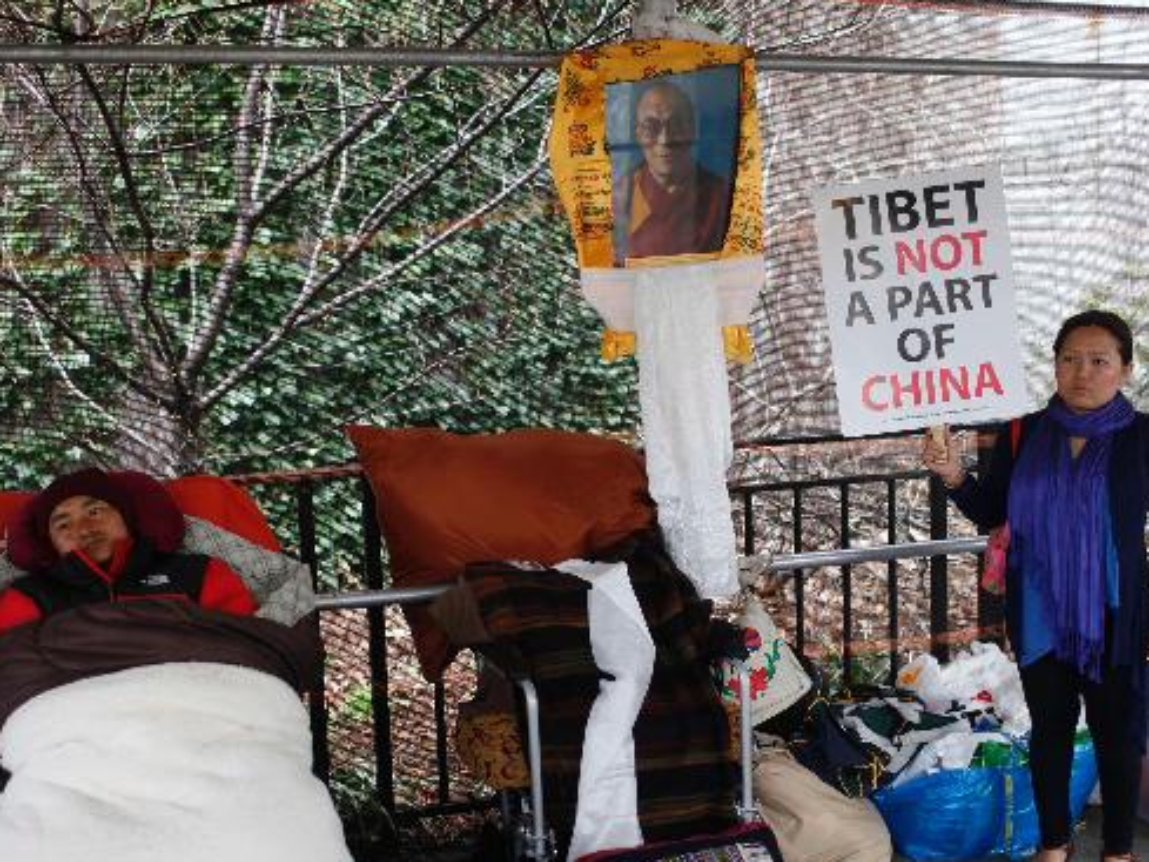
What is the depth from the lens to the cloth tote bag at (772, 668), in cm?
310.0
